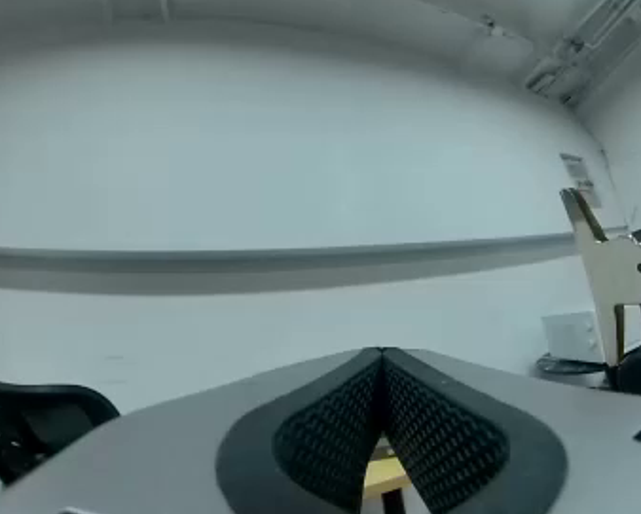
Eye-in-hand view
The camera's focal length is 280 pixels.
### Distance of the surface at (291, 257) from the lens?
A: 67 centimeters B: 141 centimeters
B: 141 centimeters

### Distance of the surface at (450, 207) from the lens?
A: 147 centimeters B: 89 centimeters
A: 147 centimeters

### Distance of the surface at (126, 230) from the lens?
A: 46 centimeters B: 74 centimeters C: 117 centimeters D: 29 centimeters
C: 117 centimeters

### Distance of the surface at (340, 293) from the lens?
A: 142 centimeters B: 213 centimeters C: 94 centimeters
A: 142 centimeters

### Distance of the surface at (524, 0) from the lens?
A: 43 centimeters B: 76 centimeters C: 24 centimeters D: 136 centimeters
D: 136 centimeters

